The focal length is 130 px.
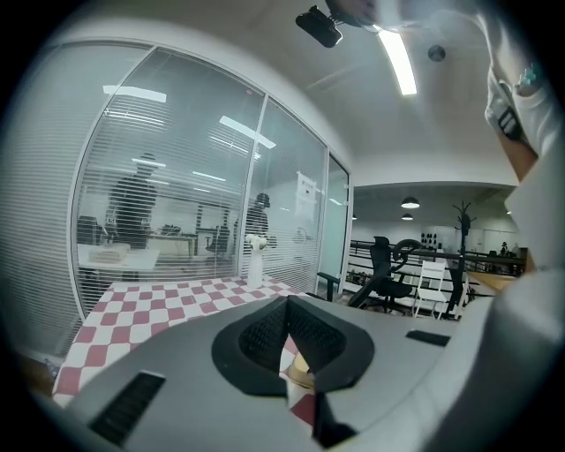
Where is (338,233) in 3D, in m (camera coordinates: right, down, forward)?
(0.890, 0.096, 2.095)

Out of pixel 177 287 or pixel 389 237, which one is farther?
pixel 389 237

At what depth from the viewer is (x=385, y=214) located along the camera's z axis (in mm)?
4224

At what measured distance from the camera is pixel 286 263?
1.266 m

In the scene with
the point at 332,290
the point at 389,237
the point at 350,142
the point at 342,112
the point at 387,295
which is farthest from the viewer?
the point at 389,237

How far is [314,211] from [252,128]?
42.08 inches

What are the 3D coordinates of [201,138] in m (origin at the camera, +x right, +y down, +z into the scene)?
(-0.525, -0.571, 0.673)

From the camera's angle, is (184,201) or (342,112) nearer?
(184,201)

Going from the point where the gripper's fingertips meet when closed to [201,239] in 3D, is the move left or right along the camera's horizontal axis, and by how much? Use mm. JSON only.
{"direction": "left", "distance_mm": 521}

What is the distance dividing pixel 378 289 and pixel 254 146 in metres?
2.374

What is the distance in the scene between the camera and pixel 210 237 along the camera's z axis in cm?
78.6

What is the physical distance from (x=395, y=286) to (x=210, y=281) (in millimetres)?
2253

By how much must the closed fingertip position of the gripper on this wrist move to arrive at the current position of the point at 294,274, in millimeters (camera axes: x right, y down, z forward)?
(99, 449, 1253)

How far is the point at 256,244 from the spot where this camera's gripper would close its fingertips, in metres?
0.644

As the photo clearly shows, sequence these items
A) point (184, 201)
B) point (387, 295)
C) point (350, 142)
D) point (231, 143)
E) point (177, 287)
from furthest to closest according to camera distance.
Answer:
point (350, 142) > point (387, 295) > point (231, 143) > point (184, 201) > point (177, 287)

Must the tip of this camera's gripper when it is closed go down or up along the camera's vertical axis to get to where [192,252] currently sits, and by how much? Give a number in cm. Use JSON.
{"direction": "down", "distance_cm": 9.5}

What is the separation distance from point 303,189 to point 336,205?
87.6 centimetres

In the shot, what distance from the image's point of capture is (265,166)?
1024 mm

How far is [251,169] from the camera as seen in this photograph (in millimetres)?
934

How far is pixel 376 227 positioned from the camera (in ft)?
14.563

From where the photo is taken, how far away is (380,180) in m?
2.016

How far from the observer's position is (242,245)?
3.024ft

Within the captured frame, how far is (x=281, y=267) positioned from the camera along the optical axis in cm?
122.2

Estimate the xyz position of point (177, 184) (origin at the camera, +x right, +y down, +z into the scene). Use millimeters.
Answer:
(-613, -250, 620)

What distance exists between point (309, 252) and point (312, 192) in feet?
2.295

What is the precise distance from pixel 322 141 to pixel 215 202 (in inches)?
62.14

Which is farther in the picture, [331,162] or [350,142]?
[350,142]
